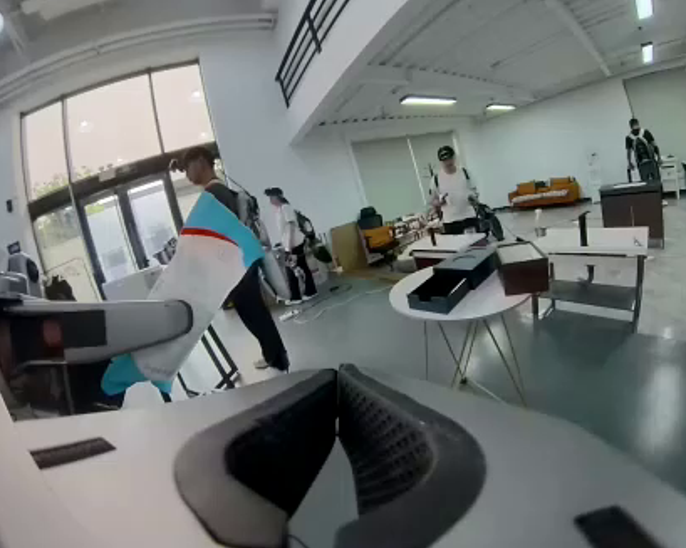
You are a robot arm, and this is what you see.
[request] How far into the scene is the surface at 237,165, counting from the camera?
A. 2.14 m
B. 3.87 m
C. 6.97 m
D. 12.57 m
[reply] B
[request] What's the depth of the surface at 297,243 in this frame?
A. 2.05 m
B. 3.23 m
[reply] B
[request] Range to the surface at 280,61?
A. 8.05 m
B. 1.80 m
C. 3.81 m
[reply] C
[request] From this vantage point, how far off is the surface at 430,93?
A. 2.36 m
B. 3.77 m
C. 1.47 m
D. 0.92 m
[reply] B
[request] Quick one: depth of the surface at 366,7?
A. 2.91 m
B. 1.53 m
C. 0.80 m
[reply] B
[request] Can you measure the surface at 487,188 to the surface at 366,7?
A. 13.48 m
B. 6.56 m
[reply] B
